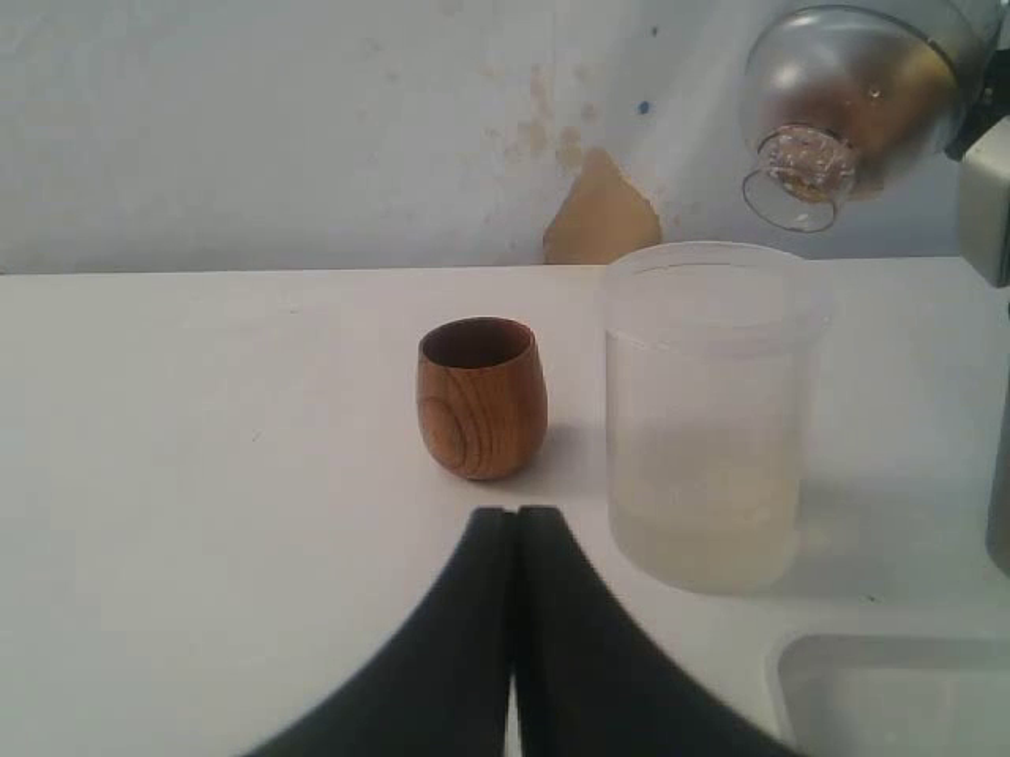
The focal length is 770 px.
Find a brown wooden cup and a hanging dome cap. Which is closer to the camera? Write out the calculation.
Brown wooden cup: pixel (482, 396), depth: about 40.2 cm
Hanging dome cap: pixel (845, 87), depth: about 26.1 cm
Comparison: 26.1 < 40.2
Closer to the camera: hanging dome cap
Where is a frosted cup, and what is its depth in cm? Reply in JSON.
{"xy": [710, 418], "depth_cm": 31.8}
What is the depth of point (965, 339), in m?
0.548
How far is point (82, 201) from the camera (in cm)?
73.9
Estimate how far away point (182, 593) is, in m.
0.387
